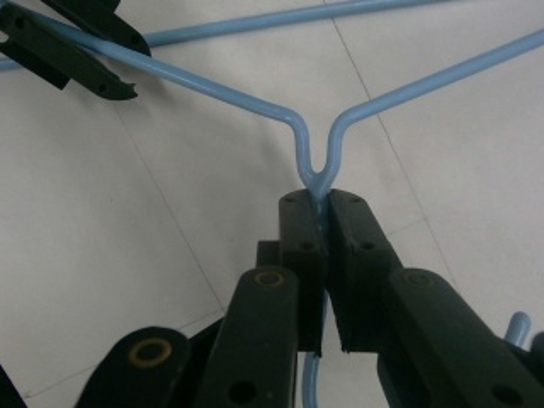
<question>Distance from camera to point x=211, y=111 minus distance to point x=310, y=313: what is it, in cm? Roughly is fine.</question>
<answer>7 cm.</answer>
<question>is point x=410, y=376 nearer to camera compared to point x=288, y=43
(yes/no)</question>
<answer>Yes.</answer>
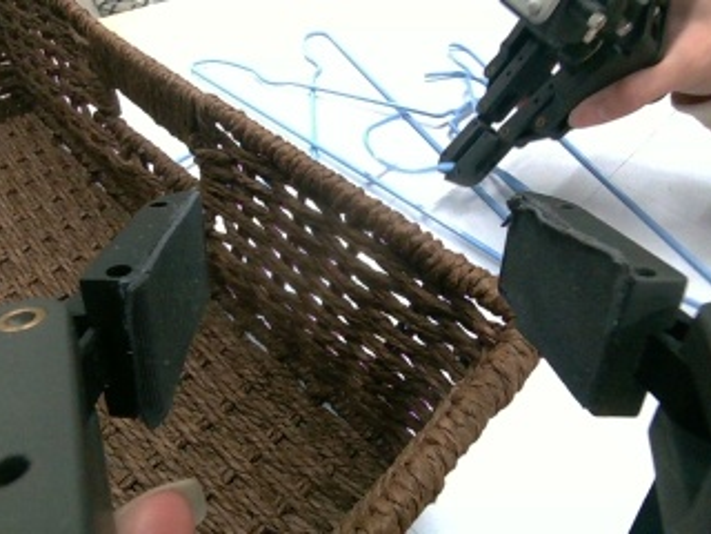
<question>Distance from camera to point x=516, y=96 minus distance to point x=67, y=70: what is it, in cm? Roughly is fine.</question>
<answer>5 cm.</answer>
<question>is point x=323, y=486 nearer to camera compared to point x=134, y=325
(yes/no)</question>
<answer>No.</answer>
